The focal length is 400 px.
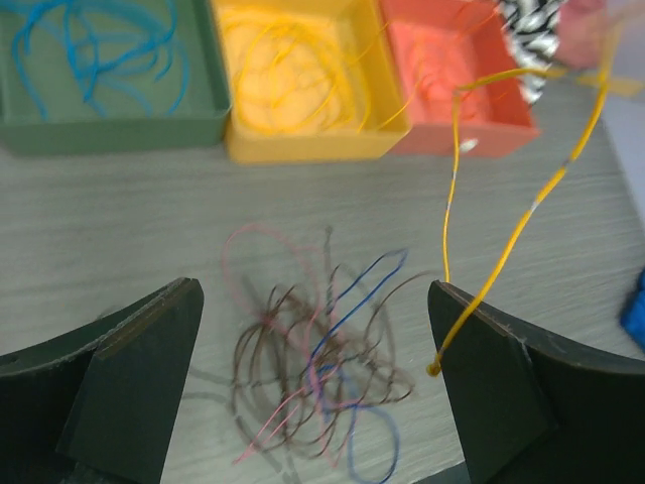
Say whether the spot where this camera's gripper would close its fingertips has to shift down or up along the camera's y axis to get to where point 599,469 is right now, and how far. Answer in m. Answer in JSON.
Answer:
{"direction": "down", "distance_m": 0.019}

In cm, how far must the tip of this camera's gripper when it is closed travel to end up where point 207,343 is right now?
22.1

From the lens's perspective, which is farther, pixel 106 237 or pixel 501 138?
pixel 501 138

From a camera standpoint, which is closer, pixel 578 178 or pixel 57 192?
pixel 57 192

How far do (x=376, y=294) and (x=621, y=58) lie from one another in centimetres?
61.5

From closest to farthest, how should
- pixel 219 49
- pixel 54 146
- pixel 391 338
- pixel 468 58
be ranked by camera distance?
pixel 54 146 < pixel 219 49 < pixel 391 338 < pixel 468 58

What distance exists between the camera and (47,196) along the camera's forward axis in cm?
32.4

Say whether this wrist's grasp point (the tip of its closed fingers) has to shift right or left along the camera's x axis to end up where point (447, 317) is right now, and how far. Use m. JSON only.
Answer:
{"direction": "right", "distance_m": 0.044}

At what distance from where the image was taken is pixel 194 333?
0.464 ft

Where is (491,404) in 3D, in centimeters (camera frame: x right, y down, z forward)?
(4.2, 4.0, 9.7)

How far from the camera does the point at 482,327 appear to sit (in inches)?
4.03

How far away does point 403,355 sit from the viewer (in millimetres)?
399

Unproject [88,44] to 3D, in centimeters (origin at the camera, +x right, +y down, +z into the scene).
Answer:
(-22.1, -18.7, 36.8)

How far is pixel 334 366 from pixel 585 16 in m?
0.675

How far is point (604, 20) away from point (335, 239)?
2.041 ft

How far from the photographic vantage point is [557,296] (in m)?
0.497

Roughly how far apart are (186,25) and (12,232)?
0.263 metres

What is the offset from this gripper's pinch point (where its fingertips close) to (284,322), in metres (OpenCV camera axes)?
(-0.032, 0.054, 0.216)

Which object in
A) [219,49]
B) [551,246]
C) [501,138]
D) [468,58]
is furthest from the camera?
[468,58]

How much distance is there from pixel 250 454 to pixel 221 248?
177mm

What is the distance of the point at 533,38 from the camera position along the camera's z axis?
21.79 inches

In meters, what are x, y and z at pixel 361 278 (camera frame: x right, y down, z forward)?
(0.039, 0.035, 0.406)

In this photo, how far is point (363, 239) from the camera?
41.9 centimetres

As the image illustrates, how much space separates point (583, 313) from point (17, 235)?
0.616m

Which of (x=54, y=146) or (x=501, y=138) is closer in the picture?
(x=54, y=146)

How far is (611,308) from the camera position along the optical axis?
0.526 meters

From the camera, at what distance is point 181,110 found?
0.384 m
